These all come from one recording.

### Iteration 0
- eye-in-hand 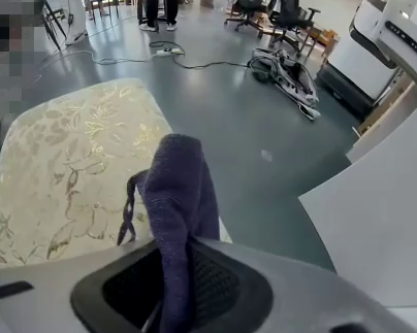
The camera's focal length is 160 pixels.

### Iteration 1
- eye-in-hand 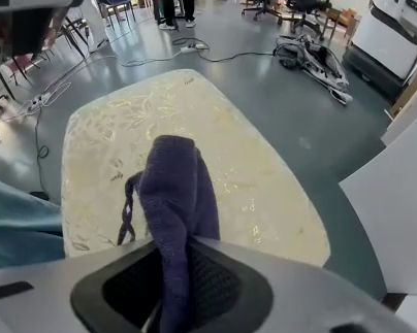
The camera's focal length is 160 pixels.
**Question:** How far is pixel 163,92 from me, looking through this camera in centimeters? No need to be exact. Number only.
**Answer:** 20

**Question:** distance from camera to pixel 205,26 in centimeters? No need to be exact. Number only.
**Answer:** 152

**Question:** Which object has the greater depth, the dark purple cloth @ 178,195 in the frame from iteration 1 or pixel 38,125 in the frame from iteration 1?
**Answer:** pixel 38,125 in the frame from iteration 1

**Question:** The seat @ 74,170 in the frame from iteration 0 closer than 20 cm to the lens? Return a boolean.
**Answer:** true

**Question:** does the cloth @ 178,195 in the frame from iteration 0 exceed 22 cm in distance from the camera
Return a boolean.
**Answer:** false

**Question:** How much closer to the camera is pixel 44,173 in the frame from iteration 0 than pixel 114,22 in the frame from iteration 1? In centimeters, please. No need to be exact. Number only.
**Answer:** 186

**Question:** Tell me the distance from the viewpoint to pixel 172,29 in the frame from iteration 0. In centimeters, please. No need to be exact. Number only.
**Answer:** 148

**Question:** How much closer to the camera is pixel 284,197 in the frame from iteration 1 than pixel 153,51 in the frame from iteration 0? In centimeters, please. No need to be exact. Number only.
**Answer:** 97

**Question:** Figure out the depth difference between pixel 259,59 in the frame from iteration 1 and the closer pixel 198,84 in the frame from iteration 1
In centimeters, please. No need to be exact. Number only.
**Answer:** 87

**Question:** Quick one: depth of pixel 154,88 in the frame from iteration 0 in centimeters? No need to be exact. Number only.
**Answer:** 84

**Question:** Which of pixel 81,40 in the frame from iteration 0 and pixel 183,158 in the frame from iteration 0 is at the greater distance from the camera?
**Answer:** pixel 81,40 in the frame from iteration 0

